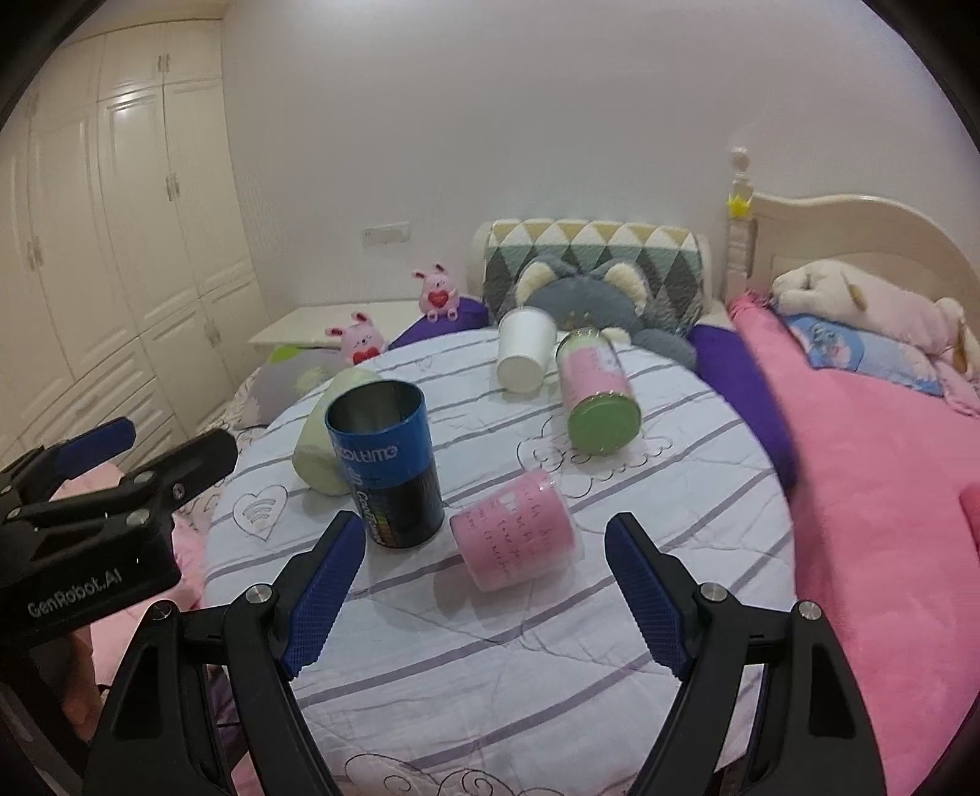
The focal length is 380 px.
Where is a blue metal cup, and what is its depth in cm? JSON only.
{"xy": [386, 446], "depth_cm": 20.9}
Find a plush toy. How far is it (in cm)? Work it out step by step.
Pixel: (440, 297)
Edges: (419, 297), (457, 289)
Size in the image = sqrt((457 - 419)^2 + (297 - 289)^2) = 39 px
Physical size: about 10.7 cm
Depth = focal length * physical size / size in the image = 380 * 10.7 / 39 = 104.3 cm
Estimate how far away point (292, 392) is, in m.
1.138
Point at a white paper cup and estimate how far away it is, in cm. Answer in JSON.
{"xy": [528, 332], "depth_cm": 41.3}
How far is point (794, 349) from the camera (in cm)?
71.3
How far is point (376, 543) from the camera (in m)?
0.267
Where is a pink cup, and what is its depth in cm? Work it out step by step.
Pixel: (519, 534)
Edges: (463, 557), (567, 509)
Size in the image = sqrt((567 - 463)^2 + (557 - 509)^2) = 115 px
Physical size: about 6.6 cm
Depth = focal length * physical size / size in the image = 380 * 6.6 / 115 = 21.8 cm
